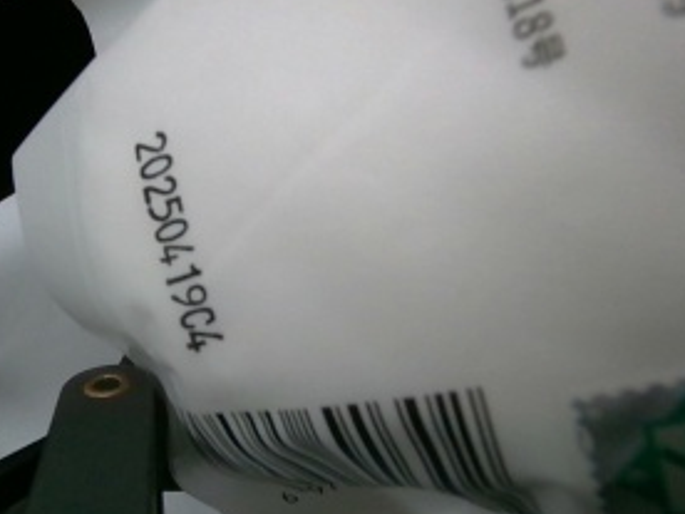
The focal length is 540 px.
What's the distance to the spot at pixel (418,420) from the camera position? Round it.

6 centimetres

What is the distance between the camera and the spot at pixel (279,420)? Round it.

7 centimetres

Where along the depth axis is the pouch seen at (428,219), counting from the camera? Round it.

6 centimetres

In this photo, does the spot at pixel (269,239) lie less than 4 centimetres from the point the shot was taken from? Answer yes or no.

No

